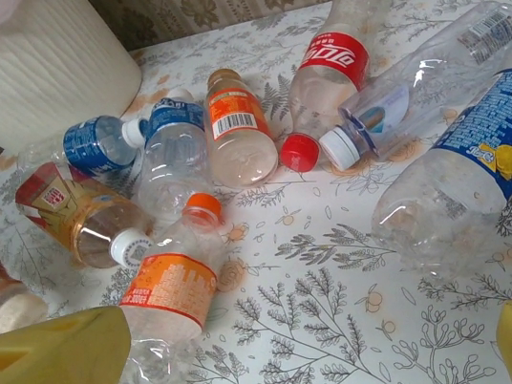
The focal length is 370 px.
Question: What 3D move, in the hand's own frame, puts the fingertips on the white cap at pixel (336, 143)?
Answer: right 2.2 cm / down 2.4 cm / forward 19.9 cm

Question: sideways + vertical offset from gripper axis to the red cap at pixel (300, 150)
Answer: left 0.6 cm / down 3.2 cm

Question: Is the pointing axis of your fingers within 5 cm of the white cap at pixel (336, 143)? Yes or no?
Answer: yes

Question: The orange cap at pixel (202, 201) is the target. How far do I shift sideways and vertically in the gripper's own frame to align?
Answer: left 9.0 cm / down 8.0 cm

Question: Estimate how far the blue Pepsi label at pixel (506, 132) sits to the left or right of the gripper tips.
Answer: right 11.4 cm

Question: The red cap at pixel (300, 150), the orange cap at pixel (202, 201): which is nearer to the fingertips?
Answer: the red cap

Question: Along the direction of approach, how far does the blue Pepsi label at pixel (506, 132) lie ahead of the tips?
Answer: 13.5 cm

